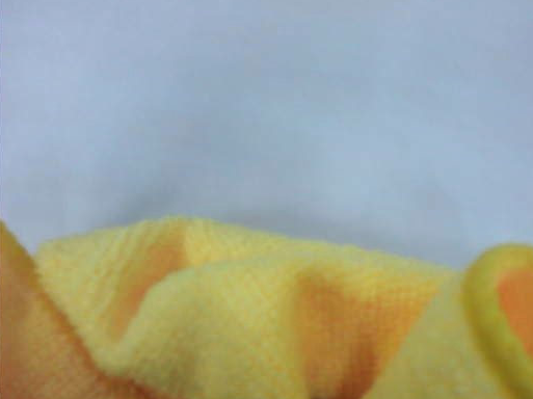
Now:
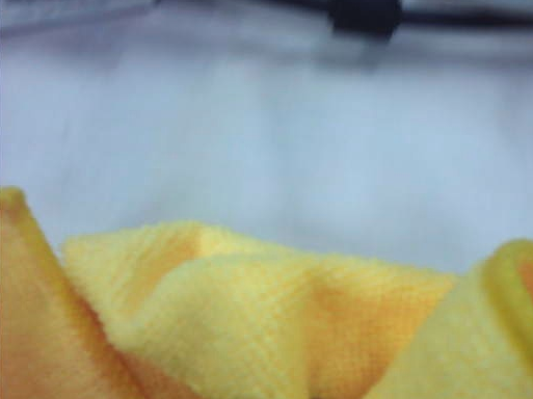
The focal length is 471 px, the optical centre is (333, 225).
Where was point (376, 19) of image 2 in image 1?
out of view
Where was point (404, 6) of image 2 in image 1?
out of view
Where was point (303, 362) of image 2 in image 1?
moved
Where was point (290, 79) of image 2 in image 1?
out of view
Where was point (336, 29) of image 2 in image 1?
out of view
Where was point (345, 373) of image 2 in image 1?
moved
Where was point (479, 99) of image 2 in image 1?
out of view
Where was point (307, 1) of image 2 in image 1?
out of view
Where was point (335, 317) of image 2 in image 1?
moved
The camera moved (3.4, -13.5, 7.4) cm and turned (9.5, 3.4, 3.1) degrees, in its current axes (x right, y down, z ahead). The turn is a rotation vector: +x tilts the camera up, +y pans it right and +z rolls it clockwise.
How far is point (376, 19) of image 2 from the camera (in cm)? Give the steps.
Same point in image 1: out of view, so can't triangulate
Depth by eye ≈ 15.4 cm
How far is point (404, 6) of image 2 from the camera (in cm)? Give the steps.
Same point in image 1: out of view, so can't triangulate
Depth by eye ≈ 15.9 cm
